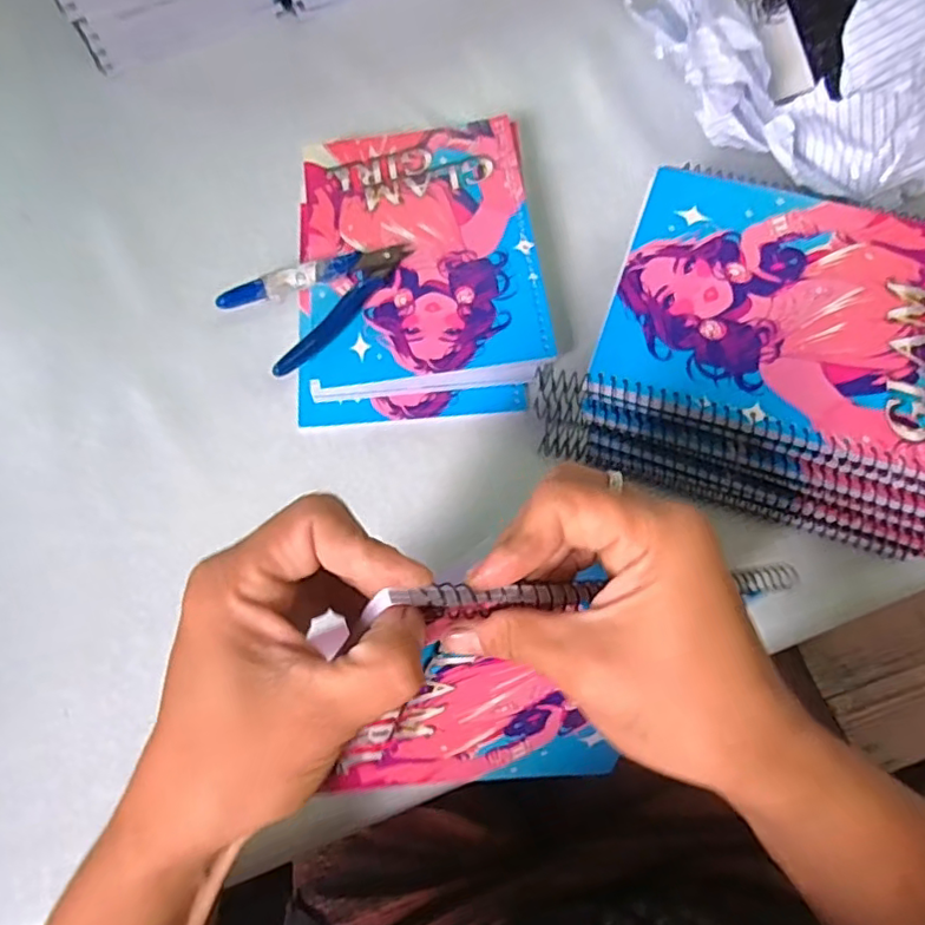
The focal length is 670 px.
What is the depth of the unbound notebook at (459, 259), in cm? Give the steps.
Opposite edges: (427, 128), (425, 420)
Physical span parallel to the image plane ≈ 19.5 cm
Span in the image = √((427 - 425)² + (420 - 128)²) = 292 px
Distance from the camera = focal length · physical span / span in the image = 670 · 19.5 / 292 = 44.7 cm
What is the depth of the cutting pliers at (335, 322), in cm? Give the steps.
Opposite edges: (215, 305), (409, 249)
Physical span parallel to the image plane ≈ 12.7 cm
Span in the image = √((409 - 215)² + (305 - 249)²) = 202 px
Distance from the camera = focal length · physical span / span in the image = 670 · 12.7 / 202 = 42.1 cm
